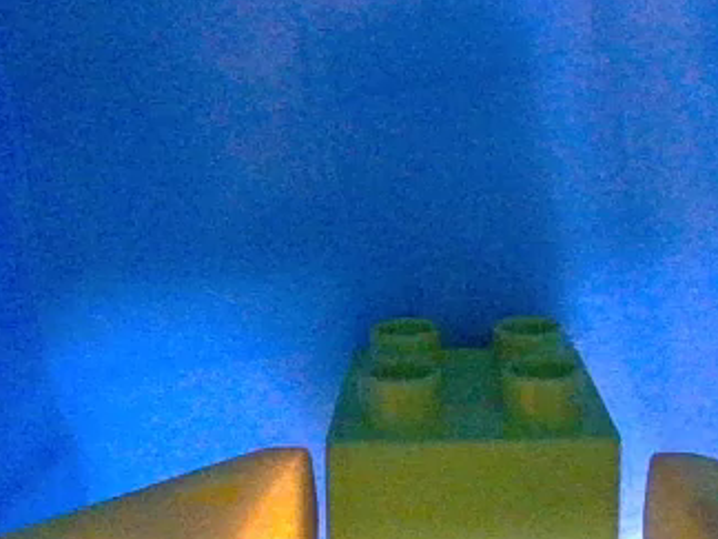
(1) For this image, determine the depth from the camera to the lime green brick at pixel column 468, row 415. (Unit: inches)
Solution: 3.8 inches
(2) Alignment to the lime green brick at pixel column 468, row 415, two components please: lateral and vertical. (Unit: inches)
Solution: 0.0 inches left; 0.2 inches up
